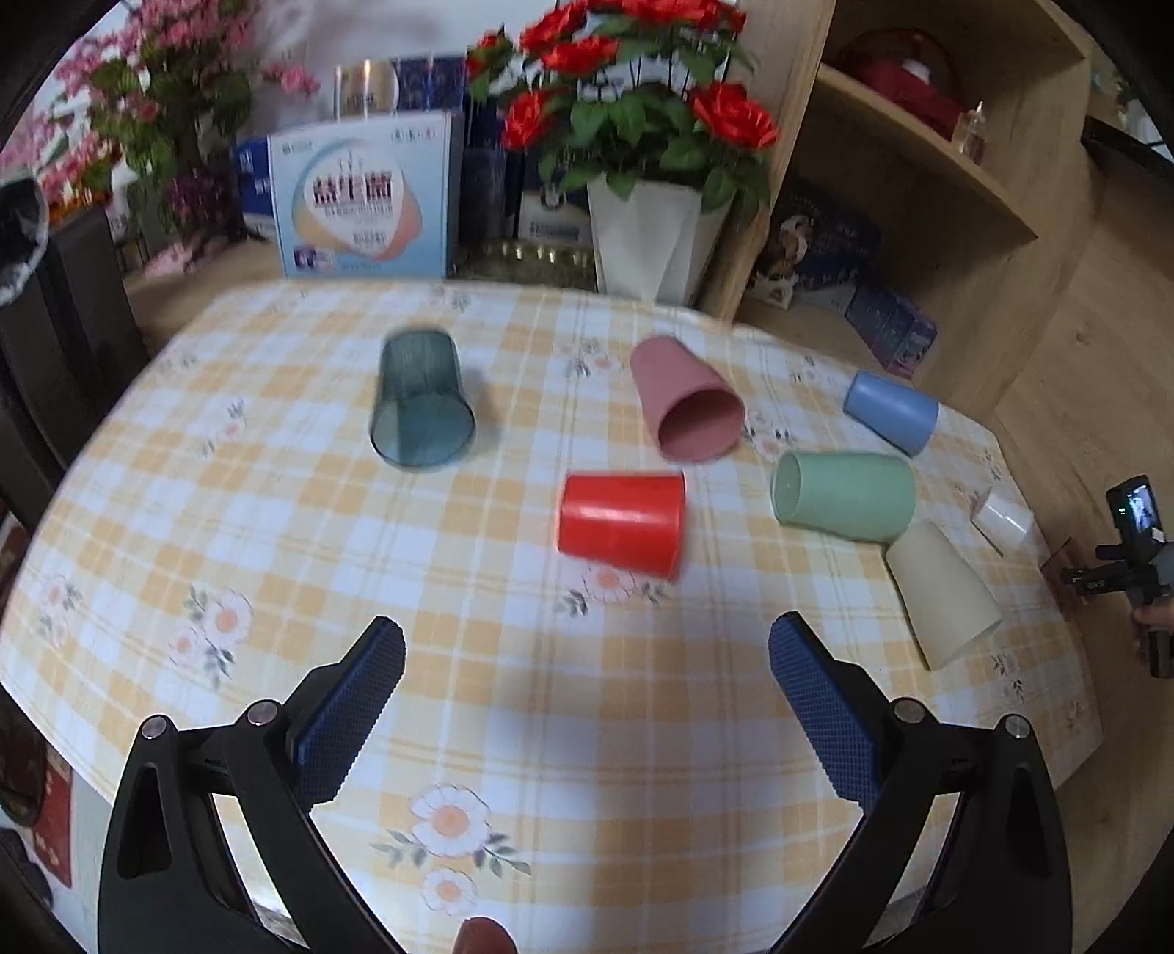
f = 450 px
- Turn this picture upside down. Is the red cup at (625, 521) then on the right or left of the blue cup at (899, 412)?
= right
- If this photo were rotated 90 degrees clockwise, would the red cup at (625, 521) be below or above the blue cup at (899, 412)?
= above
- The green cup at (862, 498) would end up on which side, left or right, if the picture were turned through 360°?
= right
